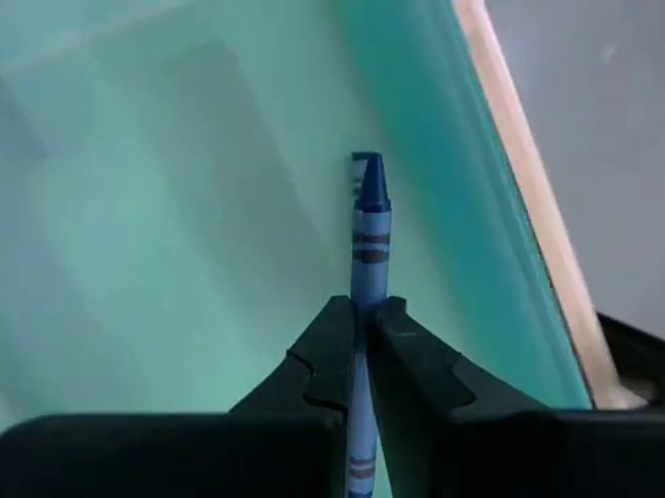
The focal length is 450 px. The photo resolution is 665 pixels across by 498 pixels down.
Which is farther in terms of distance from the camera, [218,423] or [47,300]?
[47,300]

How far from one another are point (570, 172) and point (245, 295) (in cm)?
15.3

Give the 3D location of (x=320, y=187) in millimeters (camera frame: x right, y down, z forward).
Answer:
(-5, -24, 172)

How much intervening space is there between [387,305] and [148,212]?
104mm

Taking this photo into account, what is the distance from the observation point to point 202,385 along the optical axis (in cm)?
17.5

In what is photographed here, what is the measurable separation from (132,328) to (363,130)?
114 mm

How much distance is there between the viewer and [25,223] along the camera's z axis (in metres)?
0.156

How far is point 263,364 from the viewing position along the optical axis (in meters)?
0.178

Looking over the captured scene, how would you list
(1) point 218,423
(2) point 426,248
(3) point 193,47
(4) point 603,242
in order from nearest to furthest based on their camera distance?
(1) point 218,423 → (3) point 193,47 → (2) point 426,248 → (4) point 603,242

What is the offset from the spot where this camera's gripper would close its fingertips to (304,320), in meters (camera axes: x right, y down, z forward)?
(-0.020, 0.011, 0.069)

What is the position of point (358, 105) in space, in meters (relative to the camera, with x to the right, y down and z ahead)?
(0.010, -0.054, 0.169)

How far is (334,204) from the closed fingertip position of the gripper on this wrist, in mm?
73

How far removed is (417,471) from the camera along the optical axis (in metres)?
0.072

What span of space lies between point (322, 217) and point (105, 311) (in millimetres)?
88

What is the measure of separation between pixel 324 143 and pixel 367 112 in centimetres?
2.0

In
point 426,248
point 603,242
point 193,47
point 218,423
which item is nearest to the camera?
point 218,423

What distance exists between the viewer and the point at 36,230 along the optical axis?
0.157 meters

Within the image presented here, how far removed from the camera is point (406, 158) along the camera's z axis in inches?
6.82

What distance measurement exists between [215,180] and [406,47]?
0.277 feet

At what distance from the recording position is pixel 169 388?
17.3 cm

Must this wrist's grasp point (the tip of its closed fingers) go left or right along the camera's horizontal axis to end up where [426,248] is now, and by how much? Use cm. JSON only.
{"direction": "right", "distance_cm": 2.8}

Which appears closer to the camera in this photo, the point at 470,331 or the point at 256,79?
the point at 256,79

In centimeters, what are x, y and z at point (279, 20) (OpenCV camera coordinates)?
(-1.9, -8.3, 16.1)

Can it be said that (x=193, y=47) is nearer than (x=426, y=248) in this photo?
Yes

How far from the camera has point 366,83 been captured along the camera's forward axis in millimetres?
168

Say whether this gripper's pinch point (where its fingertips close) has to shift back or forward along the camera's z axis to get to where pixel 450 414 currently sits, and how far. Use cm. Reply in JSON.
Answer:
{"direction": "back", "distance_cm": 5.0}

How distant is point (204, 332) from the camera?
0.172 m
